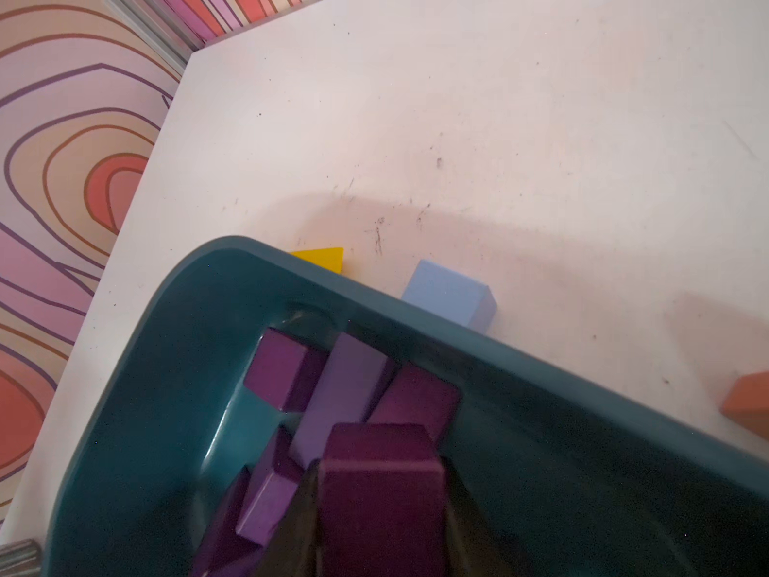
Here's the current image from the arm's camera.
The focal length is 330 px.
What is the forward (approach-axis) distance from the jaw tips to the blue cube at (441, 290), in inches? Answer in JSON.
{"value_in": 2.3}
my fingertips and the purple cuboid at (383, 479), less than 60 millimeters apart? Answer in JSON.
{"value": true}
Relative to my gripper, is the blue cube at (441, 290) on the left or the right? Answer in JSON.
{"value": "right"}
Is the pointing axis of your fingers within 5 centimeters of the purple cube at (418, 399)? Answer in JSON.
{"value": true}
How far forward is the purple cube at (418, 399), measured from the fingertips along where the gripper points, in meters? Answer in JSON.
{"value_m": 0.045}
